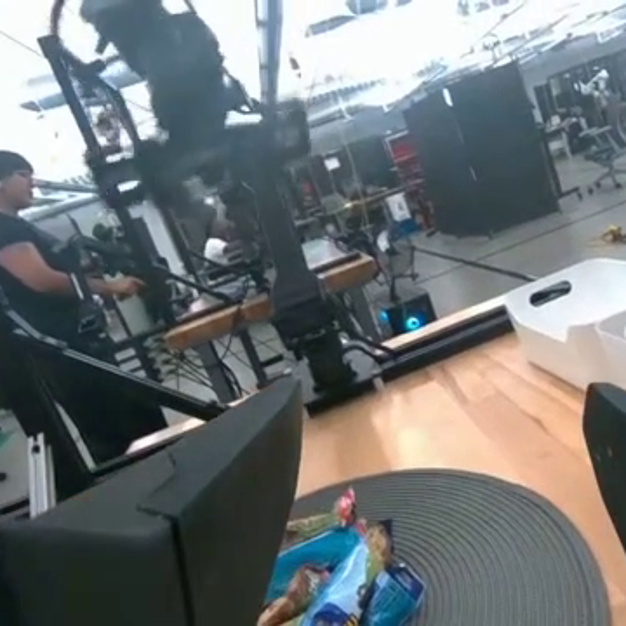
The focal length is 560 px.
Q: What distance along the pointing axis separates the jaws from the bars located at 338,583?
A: 17.4cm.
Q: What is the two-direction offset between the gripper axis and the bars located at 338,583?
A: Left: 4.8cm, then down: 23.1cm.
